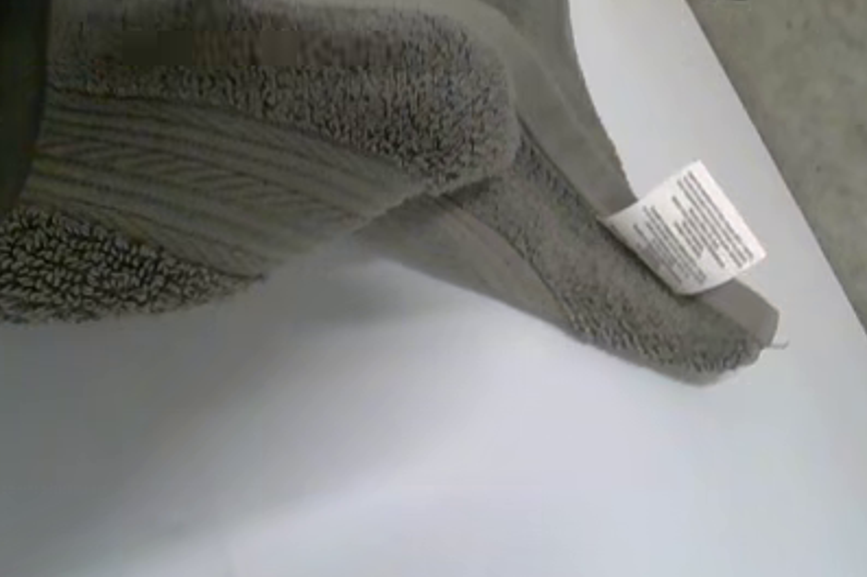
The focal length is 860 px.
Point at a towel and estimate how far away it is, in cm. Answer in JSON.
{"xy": [311, 49], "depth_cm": 21.2}
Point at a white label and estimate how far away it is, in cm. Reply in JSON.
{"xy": [686, 230], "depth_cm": 30.8}
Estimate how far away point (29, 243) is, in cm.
17.3
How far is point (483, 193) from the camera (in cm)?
27.4
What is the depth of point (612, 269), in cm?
31.9
